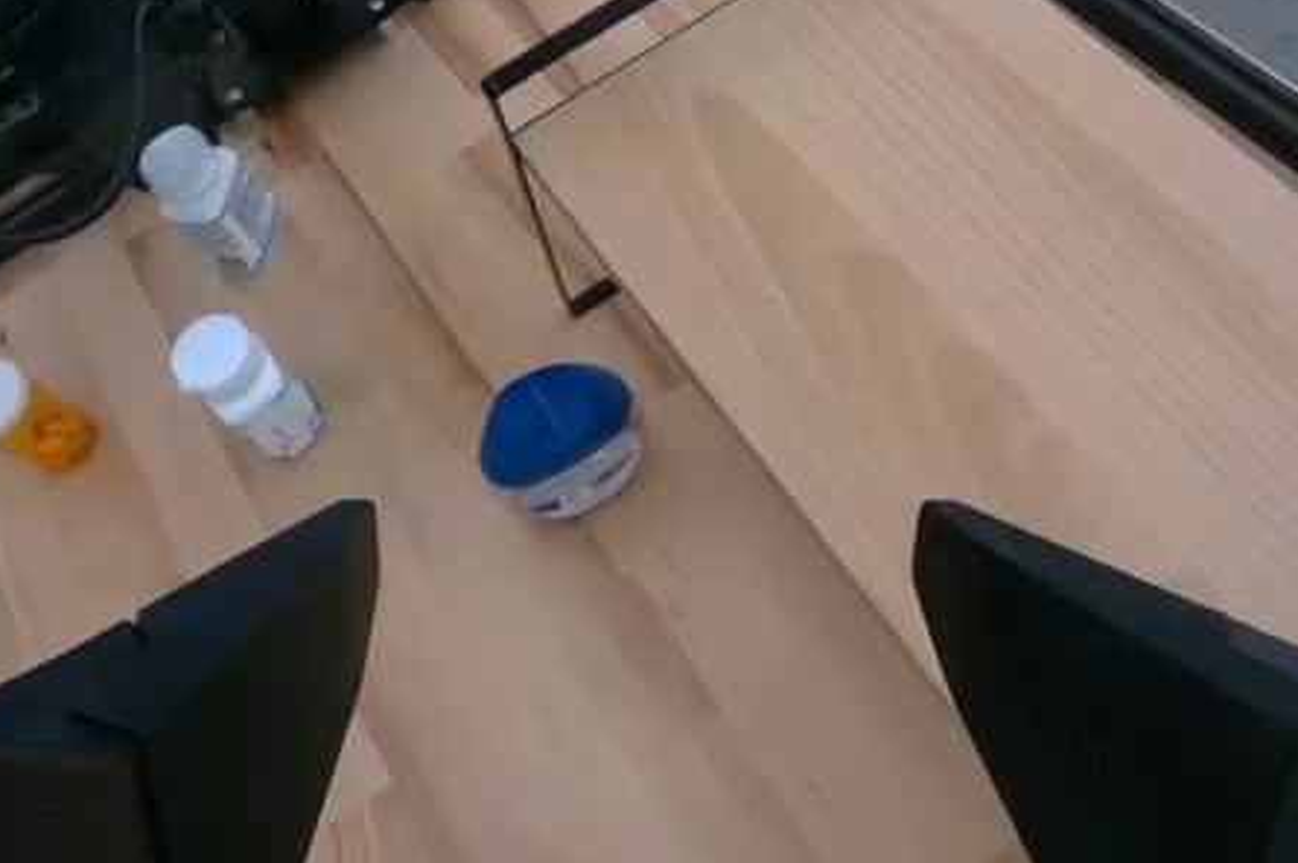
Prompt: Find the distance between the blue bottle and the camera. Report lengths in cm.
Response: Somewhere near 38.6 cm.

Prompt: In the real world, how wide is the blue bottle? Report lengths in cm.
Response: Roughly 7.4 cm.

